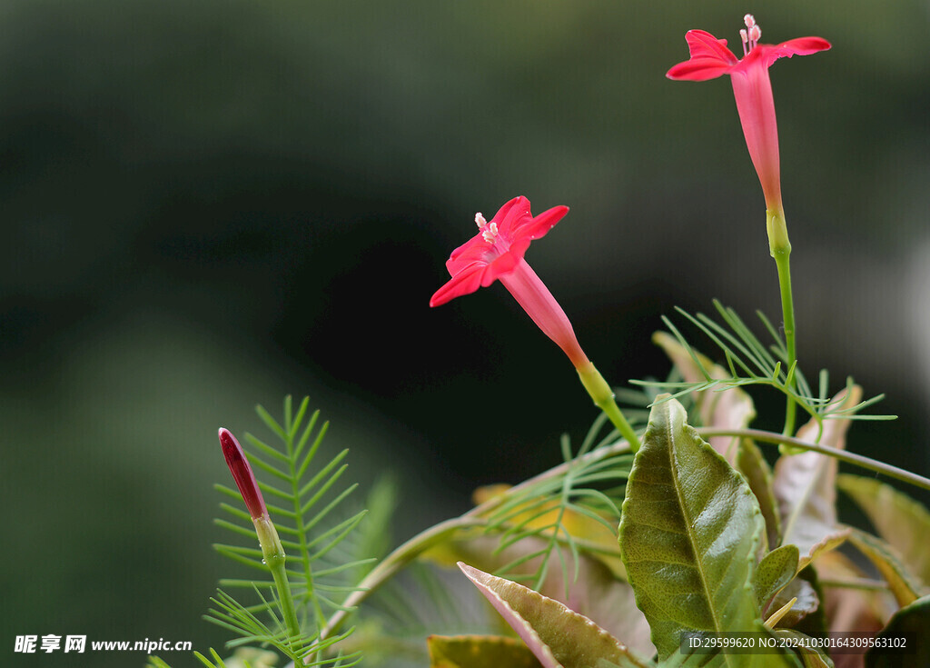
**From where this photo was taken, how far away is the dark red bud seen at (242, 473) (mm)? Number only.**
126

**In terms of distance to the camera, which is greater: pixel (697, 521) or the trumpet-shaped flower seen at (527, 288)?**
trumpet-shaped flower seen at (527, 288)

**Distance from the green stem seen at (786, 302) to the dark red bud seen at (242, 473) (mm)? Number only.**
81

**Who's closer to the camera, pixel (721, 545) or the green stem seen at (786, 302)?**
pixel (721, 545)

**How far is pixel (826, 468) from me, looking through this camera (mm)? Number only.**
158

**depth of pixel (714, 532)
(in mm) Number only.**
115

